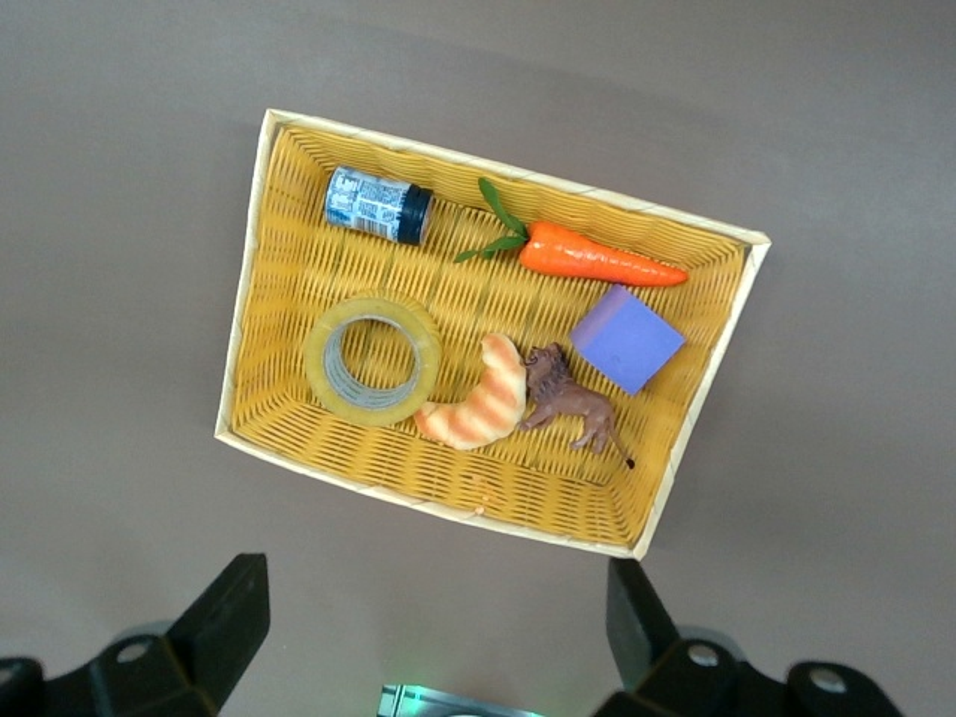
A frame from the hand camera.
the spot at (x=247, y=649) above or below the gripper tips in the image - below
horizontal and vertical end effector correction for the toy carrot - 74 mm to the right; 113 mm up
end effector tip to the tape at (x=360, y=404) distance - 354 mm
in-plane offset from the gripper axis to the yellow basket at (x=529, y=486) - 58 mm to the right; 97 mm down
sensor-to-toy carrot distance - 466 mm
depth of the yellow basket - 530 mm
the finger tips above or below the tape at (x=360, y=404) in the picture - below
